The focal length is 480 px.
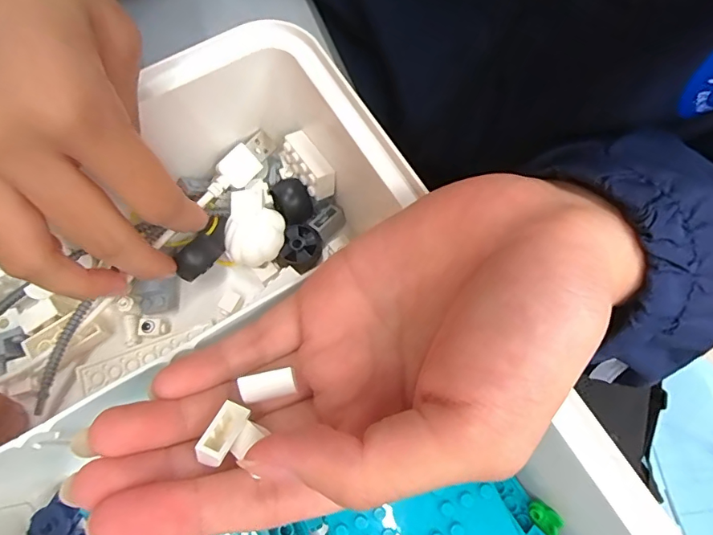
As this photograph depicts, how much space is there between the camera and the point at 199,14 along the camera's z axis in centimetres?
29.3

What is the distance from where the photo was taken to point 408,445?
10.8 cm

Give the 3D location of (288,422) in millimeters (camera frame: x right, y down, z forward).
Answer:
(-21, 47, 147)

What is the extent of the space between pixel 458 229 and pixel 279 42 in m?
0.117

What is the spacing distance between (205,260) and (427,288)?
0.401ft

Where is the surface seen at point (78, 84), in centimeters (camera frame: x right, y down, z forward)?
(-7.9, -5.2, 13.5)

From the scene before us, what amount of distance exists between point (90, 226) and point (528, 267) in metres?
0.140

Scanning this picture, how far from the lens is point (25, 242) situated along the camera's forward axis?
15.8 centimetres

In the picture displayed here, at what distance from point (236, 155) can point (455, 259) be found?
136 millimetres

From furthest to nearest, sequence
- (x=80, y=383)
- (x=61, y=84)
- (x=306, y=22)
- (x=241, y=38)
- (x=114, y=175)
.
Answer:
(x=306, y=22), (x=80, y=383), (x=241, y=38), (x=114, y=175), (x=61, y=84)

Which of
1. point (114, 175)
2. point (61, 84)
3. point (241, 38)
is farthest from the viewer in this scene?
point (241, 38)

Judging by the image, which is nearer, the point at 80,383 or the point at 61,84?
the point at 61,84

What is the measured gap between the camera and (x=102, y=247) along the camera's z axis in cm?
16.8

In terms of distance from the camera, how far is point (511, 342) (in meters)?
0.108

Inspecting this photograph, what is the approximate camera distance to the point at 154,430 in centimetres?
13.0

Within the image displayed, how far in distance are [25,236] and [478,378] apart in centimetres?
15.0

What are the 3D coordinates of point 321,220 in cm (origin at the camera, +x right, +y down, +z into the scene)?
(-1.7, -2.3, 23.7)

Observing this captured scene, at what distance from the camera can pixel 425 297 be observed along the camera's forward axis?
5.55 inches

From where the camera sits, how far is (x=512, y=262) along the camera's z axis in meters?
0.120

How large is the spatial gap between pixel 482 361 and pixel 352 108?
0.388 feet

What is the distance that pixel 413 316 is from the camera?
0.476ft

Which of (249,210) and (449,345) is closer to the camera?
(449,345)
